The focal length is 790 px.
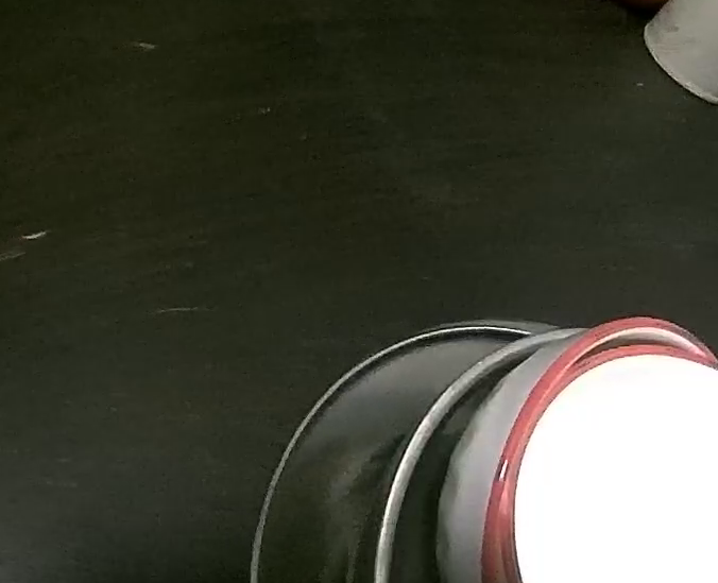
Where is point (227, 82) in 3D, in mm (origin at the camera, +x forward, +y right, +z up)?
(290, -49, 79)

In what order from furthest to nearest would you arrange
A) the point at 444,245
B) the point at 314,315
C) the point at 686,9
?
the point at 686,9 > the point at 444,245 > the point at 314,315

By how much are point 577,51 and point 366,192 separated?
0.183 meters

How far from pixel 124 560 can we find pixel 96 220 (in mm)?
106

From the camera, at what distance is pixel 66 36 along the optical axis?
27.8cm

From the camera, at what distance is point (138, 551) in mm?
187

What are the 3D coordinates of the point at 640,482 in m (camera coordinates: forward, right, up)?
(0.144, 0.055, -0.036)

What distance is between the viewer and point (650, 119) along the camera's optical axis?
0.387 m

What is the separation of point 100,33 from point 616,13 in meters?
0.301

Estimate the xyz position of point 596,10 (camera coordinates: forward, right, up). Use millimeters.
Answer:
(434, 134, 170)

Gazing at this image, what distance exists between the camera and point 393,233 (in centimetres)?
27.6

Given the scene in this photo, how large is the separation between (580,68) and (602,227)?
0.112 metres

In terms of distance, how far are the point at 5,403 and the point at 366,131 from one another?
0.168m

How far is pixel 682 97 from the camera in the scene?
415 millimetres

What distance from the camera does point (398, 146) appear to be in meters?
0.302

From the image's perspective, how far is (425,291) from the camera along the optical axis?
26.6 cm

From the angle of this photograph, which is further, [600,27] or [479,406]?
[600,27]

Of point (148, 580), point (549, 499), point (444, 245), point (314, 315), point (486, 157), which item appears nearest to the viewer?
point (549, 499)

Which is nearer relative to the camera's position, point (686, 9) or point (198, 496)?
point (198, 496)

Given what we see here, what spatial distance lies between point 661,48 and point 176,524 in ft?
1.214

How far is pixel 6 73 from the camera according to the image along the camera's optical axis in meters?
0.259

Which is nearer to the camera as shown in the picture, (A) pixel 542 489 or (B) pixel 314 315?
(A) pixel 542 489

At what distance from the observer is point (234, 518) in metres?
0.200
